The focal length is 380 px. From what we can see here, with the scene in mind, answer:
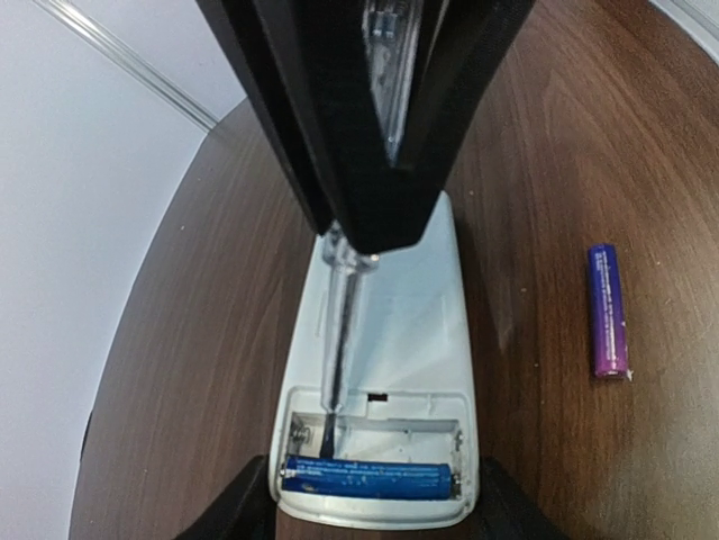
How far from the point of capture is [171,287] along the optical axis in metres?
0.383

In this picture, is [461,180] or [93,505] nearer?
[461,180]

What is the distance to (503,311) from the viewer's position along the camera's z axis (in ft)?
0.432

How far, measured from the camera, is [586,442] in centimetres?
9.2

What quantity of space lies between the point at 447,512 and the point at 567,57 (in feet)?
0.727

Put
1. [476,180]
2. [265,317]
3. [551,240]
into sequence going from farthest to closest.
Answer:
[265,317], [476,180], [551,240]

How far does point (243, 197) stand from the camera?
0.357 metres

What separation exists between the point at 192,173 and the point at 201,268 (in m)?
0.345

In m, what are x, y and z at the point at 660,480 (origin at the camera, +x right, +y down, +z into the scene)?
(0.080, 0.055, 0.073)

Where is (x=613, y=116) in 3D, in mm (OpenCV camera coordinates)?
(109, -74, 134)

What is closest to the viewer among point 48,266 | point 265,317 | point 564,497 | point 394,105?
point 394,105

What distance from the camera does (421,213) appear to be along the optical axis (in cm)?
7.1

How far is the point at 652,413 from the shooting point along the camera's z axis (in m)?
0.084

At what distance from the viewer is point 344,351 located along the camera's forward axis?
87 mm

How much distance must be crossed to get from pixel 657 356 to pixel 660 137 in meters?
0.091

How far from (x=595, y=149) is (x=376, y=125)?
5.00 inches

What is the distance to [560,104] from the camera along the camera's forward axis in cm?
15.7

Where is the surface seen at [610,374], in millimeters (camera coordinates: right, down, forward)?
(70, 27, 91)

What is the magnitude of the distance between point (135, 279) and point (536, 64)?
2.018ft

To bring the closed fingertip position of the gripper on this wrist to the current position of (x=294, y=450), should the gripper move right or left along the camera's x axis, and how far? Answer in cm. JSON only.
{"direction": "left", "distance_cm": 2.1}

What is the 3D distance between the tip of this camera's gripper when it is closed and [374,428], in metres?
0.014

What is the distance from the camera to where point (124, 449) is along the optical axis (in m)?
0.294

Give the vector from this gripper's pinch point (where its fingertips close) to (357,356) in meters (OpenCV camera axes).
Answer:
(-0.004, -0.032, 0.010)

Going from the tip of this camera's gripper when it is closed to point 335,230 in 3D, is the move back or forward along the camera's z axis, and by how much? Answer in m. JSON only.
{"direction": "back", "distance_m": 0.018}

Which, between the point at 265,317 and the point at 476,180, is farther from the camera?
the point at 265,317

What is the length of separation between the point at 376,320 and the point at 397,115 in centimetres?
6.2

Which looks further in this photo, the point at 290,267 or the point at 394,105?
the point at 290,267
